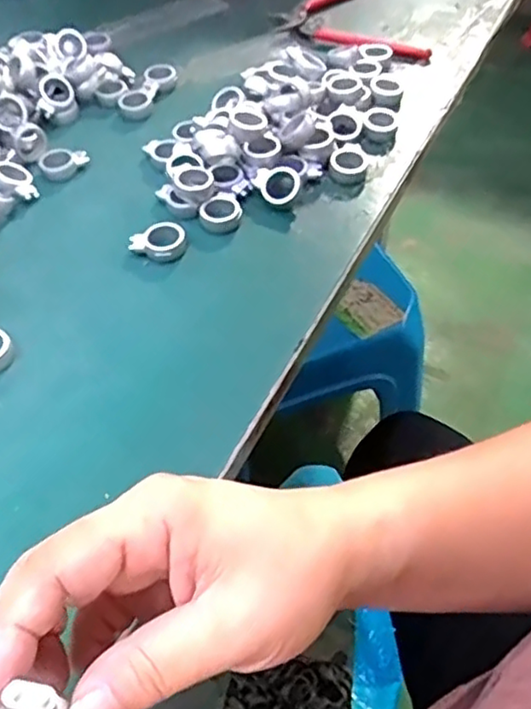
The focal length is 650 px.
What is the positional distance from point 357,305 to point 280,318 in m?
0.350

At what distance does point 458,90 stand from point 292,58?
0.129 meters

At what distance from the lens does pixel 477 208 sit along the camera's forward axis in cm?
152.2

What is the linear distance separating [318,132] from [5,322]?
23.7cm

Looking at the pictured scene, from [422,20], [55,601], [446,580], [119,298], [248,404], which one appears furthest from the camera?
[422,20]

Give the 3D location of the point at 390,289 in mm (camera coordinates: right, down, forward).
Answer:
(140, -72, 725)

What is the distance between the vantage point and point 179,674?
187mm

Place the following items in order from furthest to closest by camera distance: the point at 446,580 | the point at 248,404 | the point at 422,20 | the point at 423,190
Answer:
the point at 423,190 > the point at 422,20 > the point at 248,404 > the point at 446,580

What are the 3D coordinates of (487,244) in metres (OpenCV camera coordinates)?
(0.486, -0.240, 1.421)

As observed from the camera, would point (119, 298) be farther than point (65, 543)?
Yes

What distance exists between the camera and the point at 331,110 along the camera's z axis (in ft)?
1.548

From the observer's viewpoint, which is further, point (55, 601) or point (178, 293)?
point (178, 293)

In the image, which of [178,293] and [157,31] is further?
[157,31]

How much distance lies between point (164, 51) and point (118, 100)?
83 millimetres

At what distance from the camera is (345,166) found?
0.435 metres

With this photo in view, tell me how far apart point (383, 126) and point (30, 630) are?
404 millimetres

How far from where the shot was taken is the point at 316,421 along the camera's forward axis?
1.171m

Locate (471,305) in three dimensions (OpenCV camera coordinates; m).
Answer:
(0.431, -0.102, 1.358)

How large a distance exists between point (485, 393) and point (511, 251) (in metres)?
0.368

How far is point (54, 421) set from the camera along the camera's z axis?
1.072 ft

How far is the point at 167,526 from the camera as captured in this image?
19.9 cm

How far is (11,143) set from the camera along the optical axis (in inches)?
17.52

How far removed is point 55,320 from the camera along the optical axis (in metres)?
0.362
